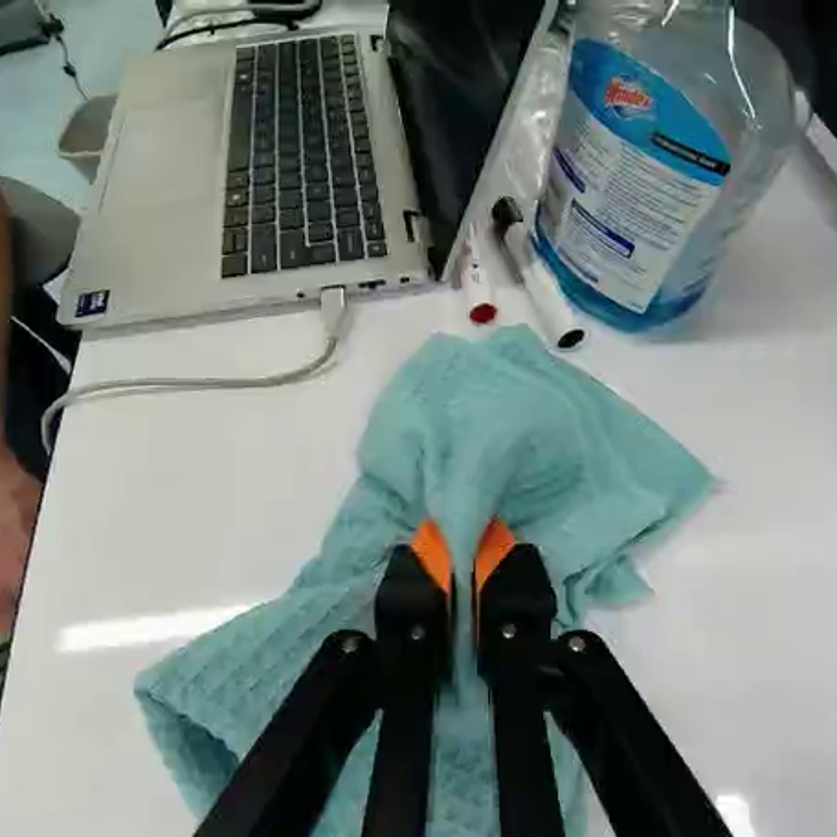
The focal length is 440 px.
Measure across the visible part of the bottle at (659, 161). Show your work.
Physical size ≈ 10.0 cm
Endpoints: (555, 140), (767, 183)
Size in the image = √((767 - 555)² + (183 - 140)²) = 216 px
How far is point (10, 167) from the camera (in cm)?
155.5
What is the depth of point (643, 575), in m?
0.205
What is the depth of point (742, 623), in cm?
19.7
